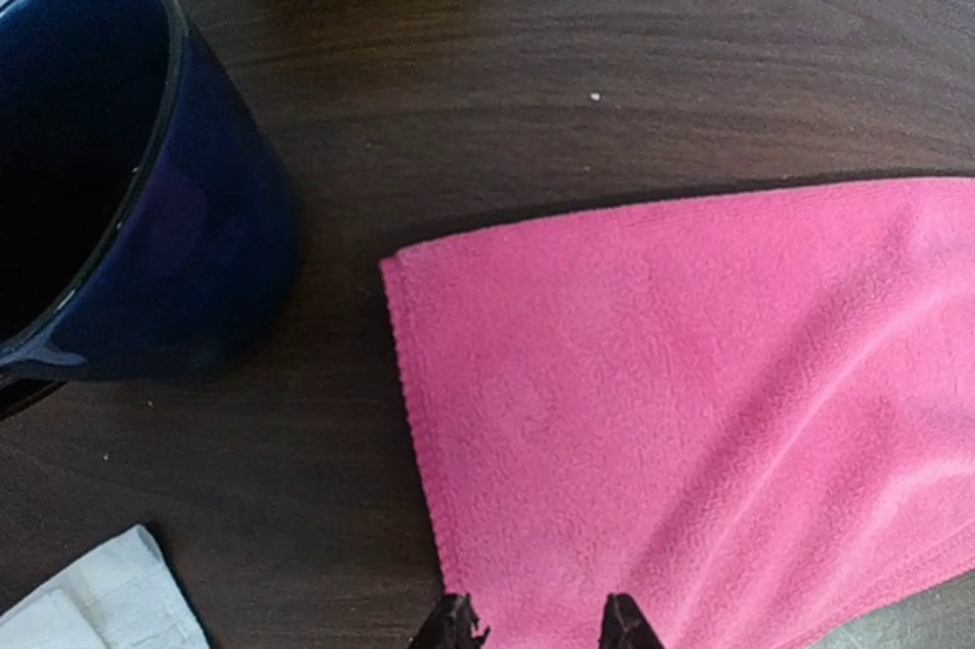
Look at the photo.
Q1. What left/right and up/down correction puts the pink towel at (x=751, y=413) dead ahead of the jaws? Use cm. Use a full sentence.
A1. Lining the jaws up with the pink towel requires a translation of 6.3 cm right and 0.1 cm up.

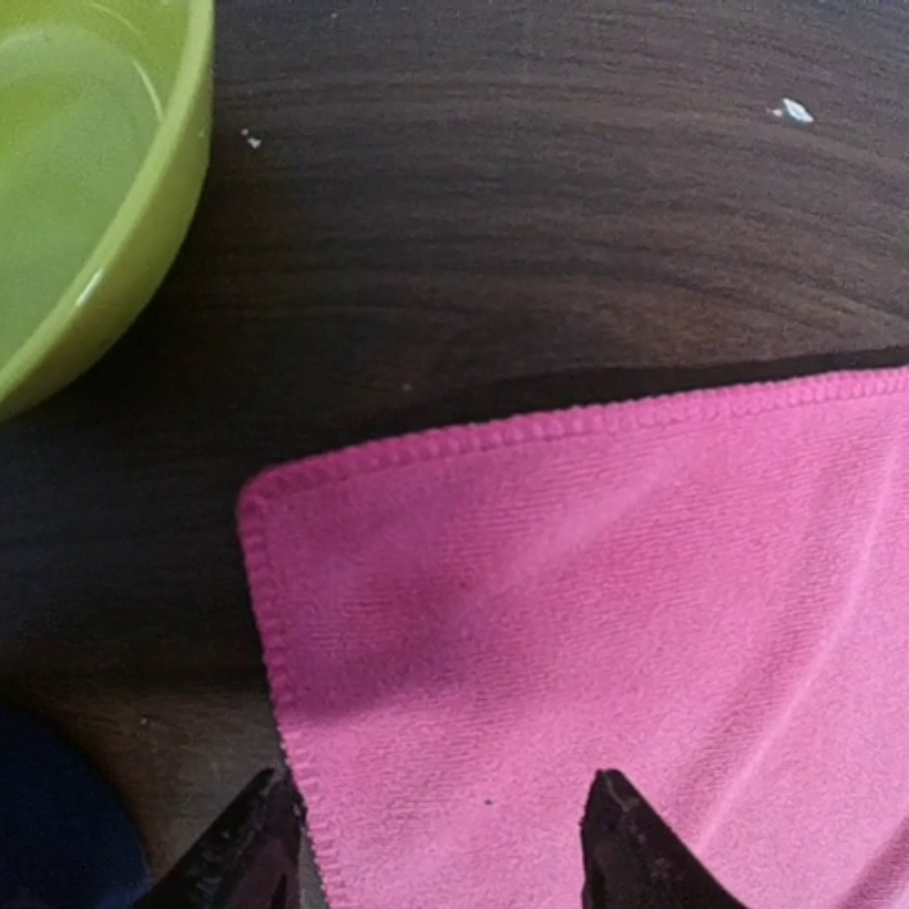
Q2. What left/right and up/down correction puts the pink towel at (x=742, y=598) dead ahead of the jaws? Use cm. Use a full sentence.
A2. Lining the jaws up with the pink towel requires a translation of 6.5 cm right and 1.2 cm up.

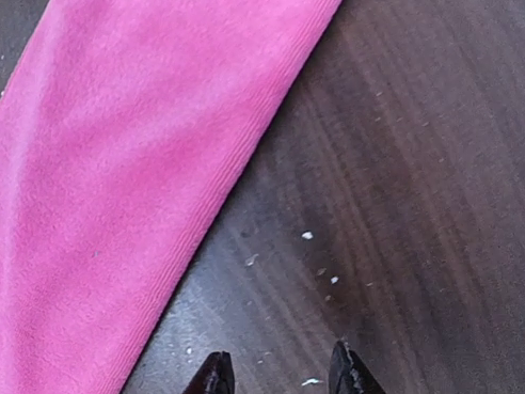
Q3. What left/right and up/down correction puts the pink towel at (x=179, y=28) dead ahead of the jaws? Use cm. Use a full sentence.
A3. Lining the jaws up with the pink towel requires a translation of 4.5 cm left and 8.7 cm up.

